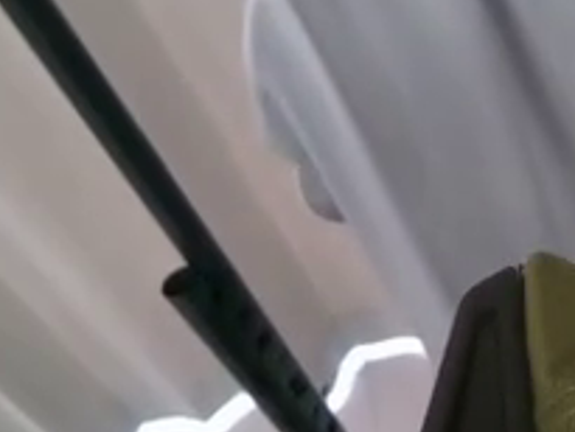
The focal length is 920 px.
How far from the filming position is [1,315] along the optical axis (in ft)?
4.545

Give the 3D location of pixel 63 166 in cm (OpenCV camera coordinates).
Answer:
(-27.9, -5.8, 124.9)

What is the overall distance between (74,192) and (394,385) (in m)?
0.548

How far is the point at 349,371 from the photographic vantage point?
1.456 m

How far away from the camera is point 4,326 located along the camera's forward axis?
1.390 m

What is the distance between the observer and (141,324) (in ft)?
4.592

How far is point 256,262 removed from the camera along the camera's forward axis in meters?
1.340

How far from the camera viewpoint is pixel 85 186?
4.152 ft

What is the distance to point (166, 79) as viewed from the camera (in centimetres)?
119.2

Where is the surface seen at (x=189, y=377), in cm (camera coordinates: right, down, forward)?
(-14.9, 25.7, 146.5)

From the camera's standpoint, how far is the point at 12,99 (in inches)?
47.05

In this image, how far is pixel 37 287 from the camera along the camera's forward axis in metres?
1.367

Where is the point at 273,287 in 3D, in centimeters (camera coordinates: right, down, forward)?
(-1.6, 10.8, 136.4)
